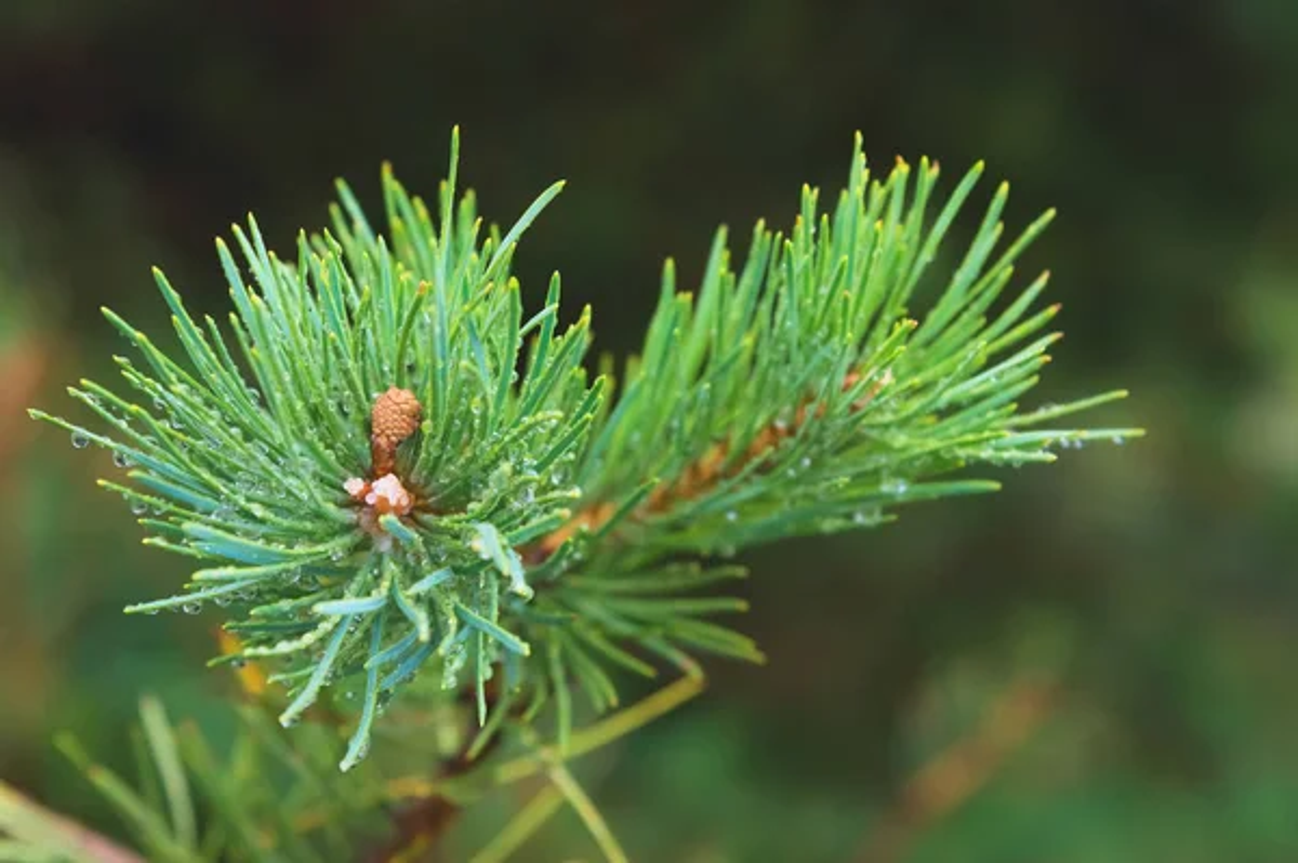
> The brown twig at (699, 470) is how far from the camera?
About 12.7 inches.
> How wide do my fingers need to spread to hold the brown bud at (392, 427)?
About 0.2 inches.
> Do you know how wide the brown twig at (699, 470) is?
About 0.2 inches.
> What's the camera depth reading for the brown bud at (392, 427)?
About 10.5 inches.
